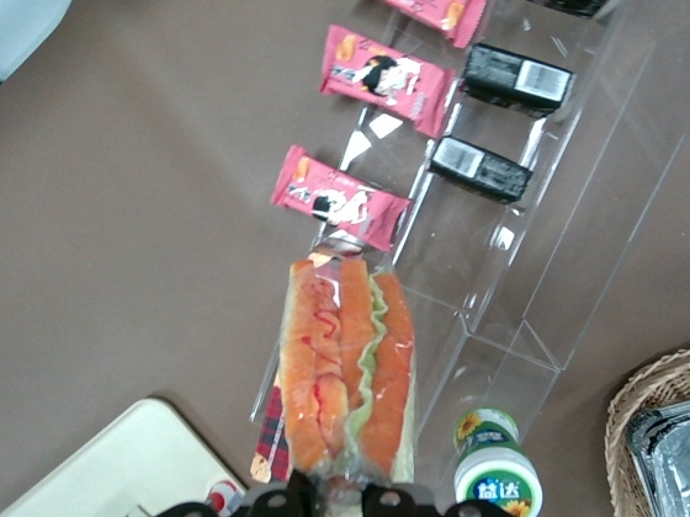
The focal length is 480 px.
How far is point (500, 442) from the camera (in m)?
0.32
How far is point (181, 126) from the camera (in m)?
0.51
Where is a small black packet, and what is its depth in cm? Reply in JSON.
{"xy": [481, 171], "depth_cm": 34.2}
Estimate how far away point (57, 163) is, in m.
0.53
